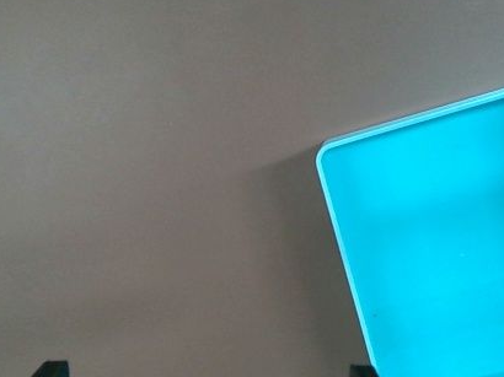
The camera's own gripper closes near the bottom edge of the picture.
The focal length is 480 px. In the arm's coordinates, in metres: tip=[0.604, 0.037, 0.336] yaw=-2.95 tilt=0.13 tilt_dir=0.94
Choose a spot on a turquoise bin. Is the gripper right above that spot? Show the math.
Turquoise bin: at (483, 209)
Where the gripper would land: (263, 193)
Gap right in the image ≈ 0.222 m
Gap up in the image ≈ -0.015 m
Image right, in the arm's axes = (cos(yaw), sin(yaw)) = (cos(-2.95), sin(-2.95)) = (-0.982, -0.190)
Image up, in the arm's axes = (-sin(yaw), cos(yaw)) = (0.190, -0.982)
Move = gap right × image right + gap up × image up = 0.222 × (-0.982, -0.190) + (-0.015) × (0.190, -0.982) = (-0.221, -0.027) m
Goal = tip + move = (0.604, 0.037) + (-0.221, -0.027) = (0.383, 0.010) m
Distance to move = √((-0.221)² + (-0.027)²) = 0.223 m
Lined up (within 0.02 m)? 0.223 ≥ 0.02, so no
